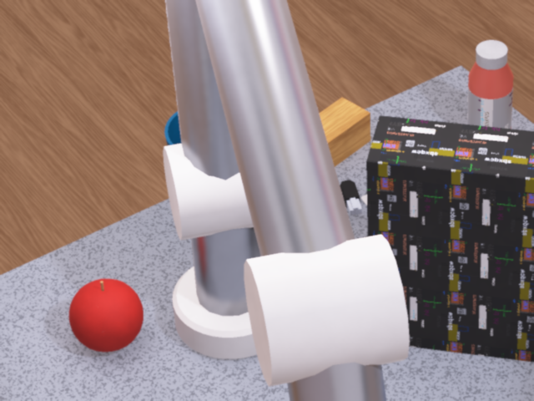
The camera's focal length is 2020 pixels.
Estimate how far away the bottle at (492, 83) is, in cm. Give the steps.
Real size ≈ 4.2 cm
Edge pixels: (468, 83), (512, 84)
Size in the image = sqrt((512 - 468)^2 + (84 - 83)^2) = 44 px
Distance = focal length * real size / size in the image = 2020 * 4.2 / 44 = 192.8 cm
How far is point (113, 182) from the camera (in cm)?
338.5
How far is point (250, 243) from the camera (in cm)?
173.1
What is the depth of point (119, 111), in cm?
352.8
